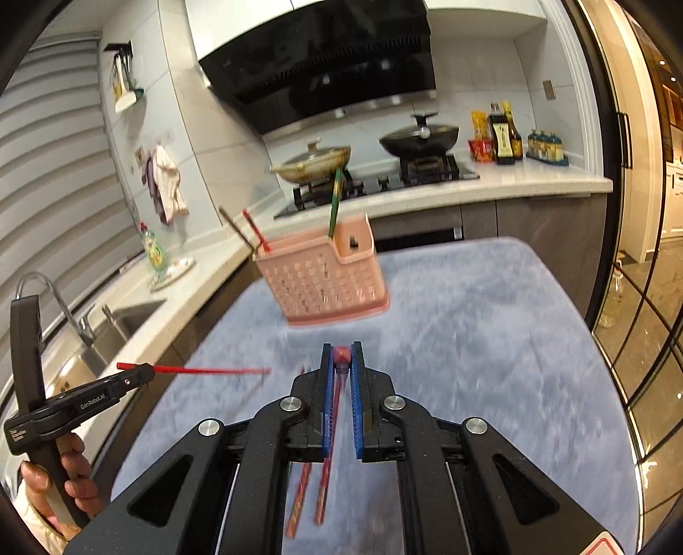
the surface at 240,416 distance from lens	31.7 centimetres
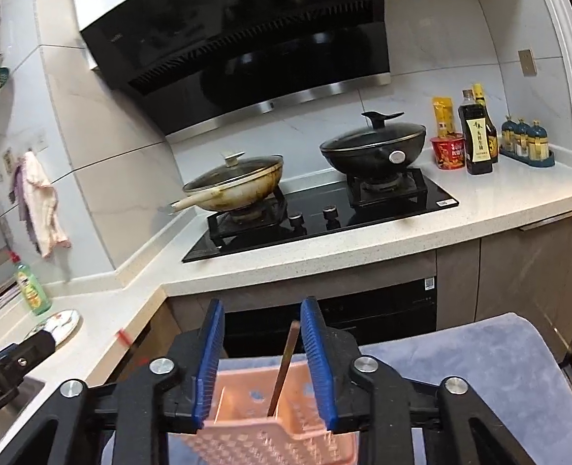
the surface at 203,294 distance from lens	73.9 centimetres
